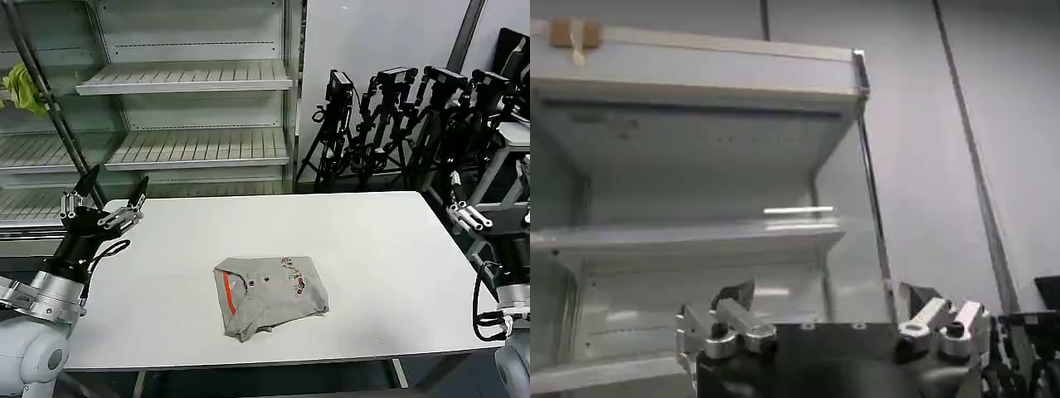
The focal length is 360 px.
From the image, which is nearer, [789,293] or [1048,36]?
[789,293]

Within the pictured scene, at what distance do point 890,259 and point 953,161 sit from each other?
0.730m

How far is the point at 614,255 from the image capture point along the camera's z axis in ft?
3.862

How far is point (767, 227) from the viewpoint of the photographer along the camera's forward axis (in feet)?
3.666

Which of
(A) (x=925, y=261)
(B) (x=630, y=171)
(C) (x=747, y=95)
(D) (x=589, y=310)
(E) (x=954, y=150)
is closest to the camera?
(C) (x=747, y=95)

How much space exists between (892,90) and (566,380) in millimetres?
1959

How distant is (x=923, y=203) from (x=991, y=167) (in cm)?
54.5

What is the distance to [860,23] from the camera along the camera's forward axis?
7.083ft

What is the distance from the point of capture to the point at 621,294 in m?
1.259

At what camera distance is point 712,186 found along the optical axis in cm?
148.8

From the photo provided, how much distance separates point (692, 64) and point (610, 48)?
0.688ft

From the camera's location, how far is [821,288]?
143.9 cm

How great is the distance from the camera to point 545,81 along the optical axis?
91.5 cm

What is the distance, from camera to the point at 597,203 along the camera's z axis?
4.474ft

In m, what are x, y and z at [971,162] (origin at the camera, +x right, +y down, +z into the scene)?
(1.033, -0.211, 2.044)

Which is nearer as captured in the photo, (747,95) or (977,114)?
(747,95)

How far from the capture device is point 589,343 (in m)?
1.182

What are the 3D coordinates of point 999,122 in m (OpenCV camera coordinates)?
(1.275, -0.473, 2.171)

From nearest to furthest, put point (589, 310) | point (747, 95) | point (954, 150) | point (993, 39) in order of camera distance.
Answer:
point (747, 95) < point (589, 310) < point (954, 150) < point (993, 39)

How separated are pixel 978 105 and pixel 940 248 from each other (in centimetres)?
97.9

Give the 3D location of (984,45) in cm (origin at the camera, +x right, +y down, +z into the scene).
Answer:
(126.4, -101.5, 232.9)

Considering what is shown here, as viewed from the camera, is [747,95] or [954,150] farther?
[954,150]

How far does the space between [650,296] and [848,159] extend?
84.9 cm
